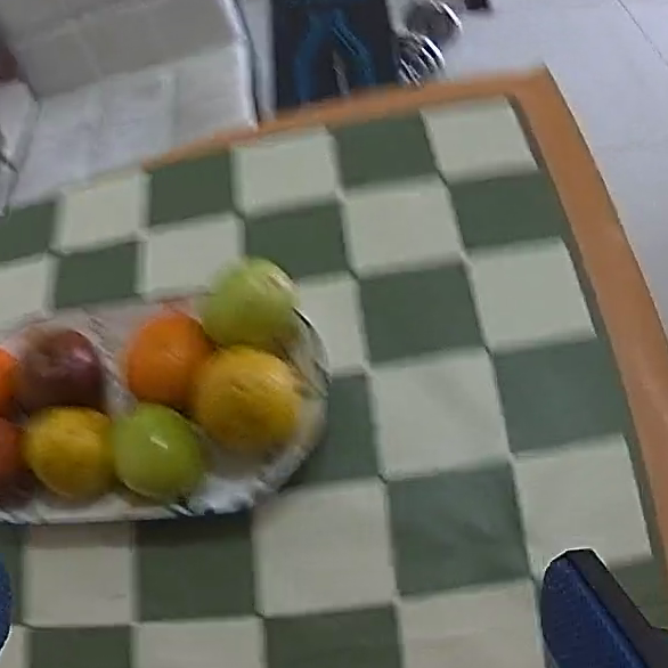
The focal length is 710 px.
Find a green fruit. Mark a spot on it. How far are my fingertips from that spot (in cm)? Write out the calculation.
Where the fingertips would meet: at (277, 554), depth ≈ 12.9 cm
Green fruit: at (161, 463), depth ≈ 39.9 cm
Ahead = object depth − fingertip depth = 39.9 − 12.9 = 27.0 cm
Right of the fingertips ≈ -6.5 cm
Down from the fingertips ≈ 2.3 cm
Total distance = √(ahead² + right² + down²) = √(27.0² + (-6.5)² + 2.3²) = 27.9 cm
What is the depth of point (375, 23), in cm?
148.0
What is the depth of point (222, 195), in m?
0.55
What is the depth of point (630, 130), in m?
1.39
